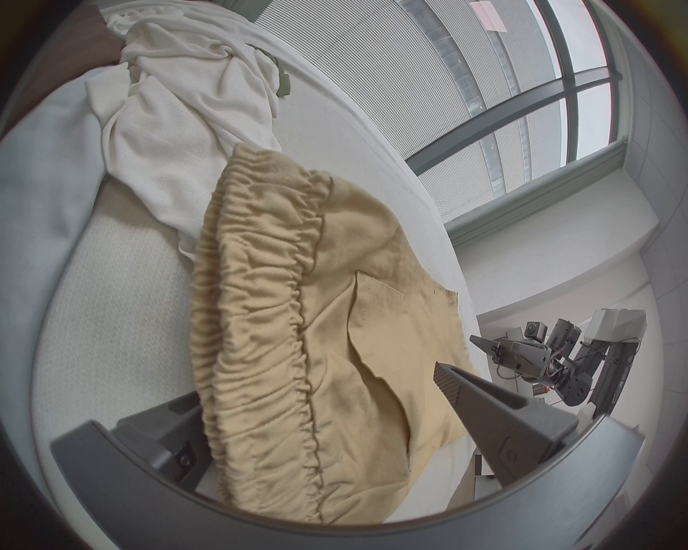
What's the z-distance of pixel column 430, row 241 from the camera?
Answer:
49.3 centimeters
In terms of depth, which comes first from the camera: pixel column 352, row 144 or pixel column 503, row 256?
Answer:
pixel column 352, row 144
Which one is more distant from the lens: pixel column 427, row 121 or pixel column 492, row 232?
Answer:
pixel column 492, row 232
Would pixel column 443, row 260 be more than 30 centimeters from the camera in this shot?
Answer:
yes
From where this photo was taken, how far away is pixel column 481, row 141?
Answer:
93.4 centimeters
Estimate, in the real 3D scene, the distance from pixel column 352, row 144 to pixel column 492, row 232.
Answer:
193.2 centimeters
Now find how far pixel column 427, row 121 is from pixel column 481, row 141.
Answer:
42.2 centimeters
